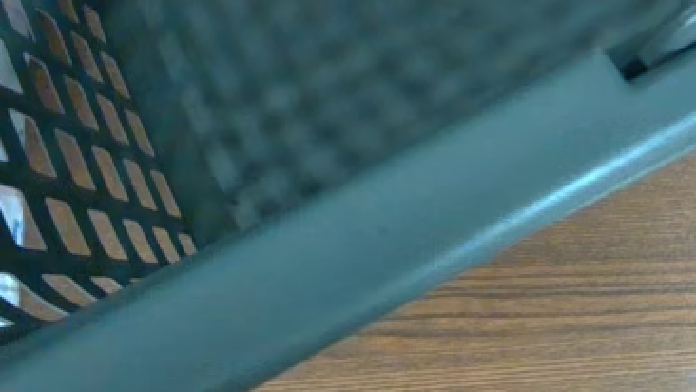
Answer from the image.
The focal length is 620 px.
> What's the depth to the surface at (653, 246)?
13.0 in
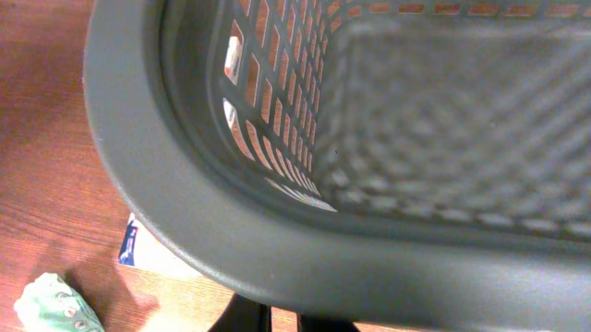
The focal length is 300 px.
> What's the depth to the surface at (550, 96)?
12.0 in
